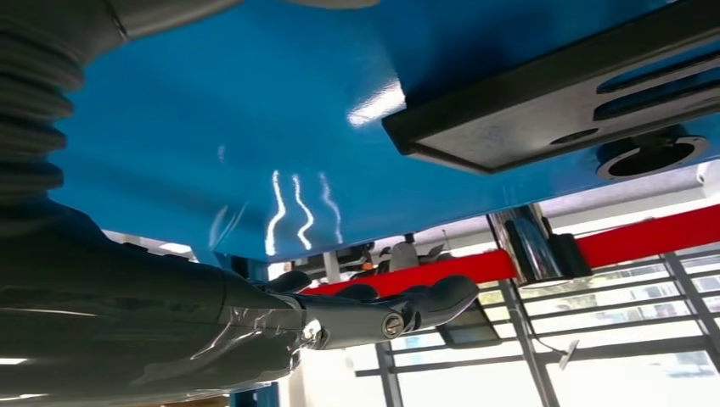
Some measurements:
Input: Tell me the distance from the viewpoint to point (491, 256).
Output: It's about 63.6 cm away.
